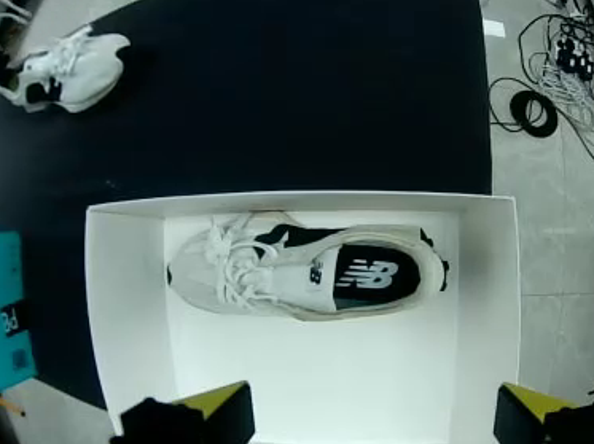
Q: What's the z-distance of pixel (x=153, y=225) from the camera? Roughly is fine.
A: 40 centimeters
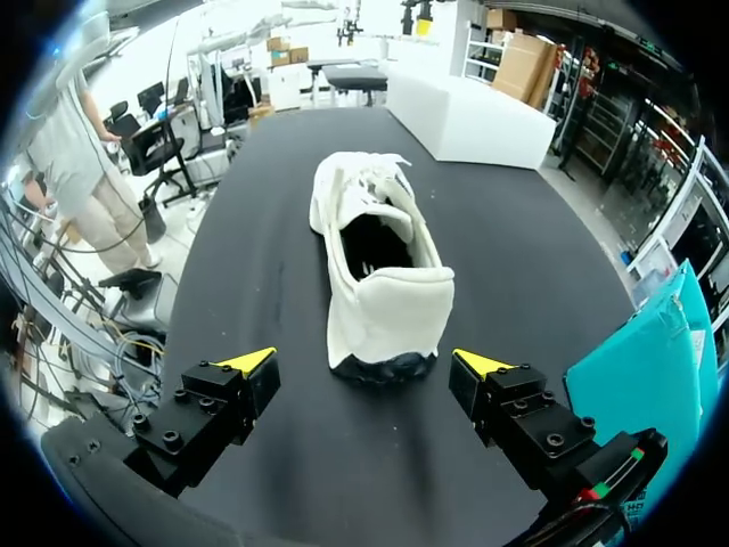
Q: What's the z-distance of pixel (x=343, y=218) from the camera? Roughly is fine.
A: 17 centimeters
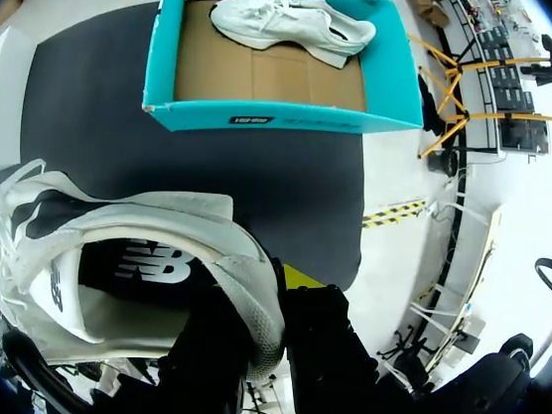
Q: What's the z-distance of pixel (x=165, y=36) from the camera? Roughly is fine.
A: 17 centimeters
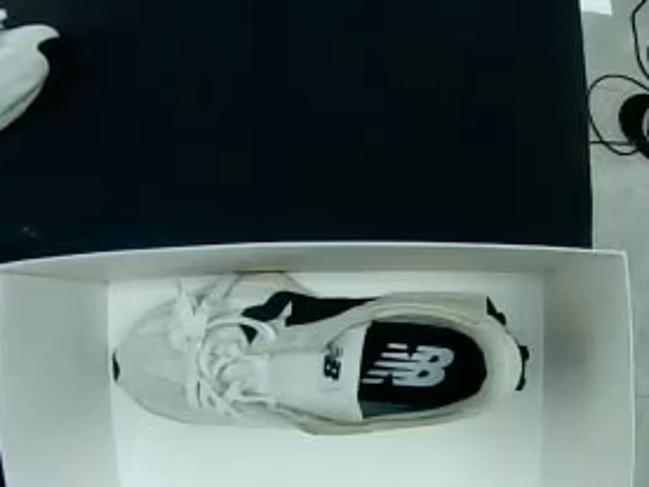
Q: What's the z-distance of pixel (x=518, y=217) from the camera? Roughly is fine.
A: 36 centimeters
